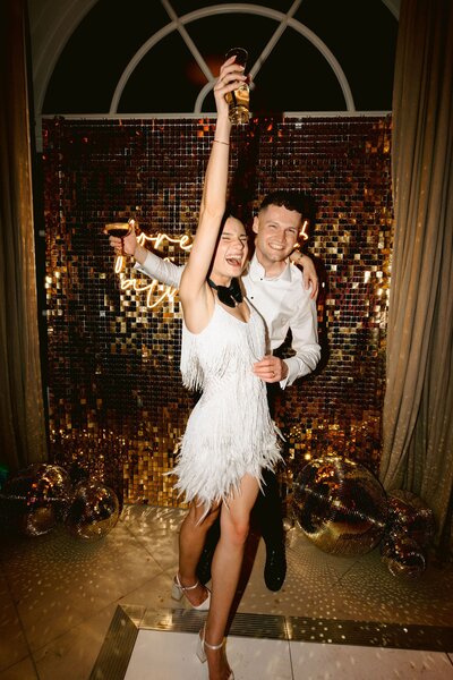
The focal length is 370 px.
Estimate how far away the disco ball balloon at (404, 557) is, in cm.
233.4
